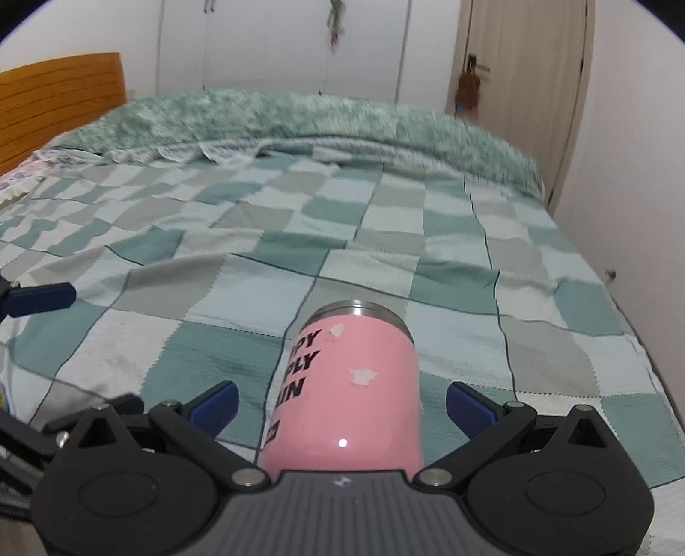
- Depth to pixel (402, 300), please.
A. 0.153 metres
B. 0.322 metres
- B. 0.322 metres
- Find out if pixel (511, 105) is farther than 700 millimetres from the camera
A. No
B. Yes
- B. Yes
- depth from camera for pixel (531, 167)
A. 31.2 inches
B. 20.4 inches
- A. 31.2 inches
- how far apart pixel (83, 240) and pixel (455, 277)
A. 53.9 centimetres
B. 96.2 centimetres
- A. 53.9 centimetres
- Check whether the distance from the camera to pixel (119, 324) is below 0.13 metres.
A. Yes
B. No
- B. No
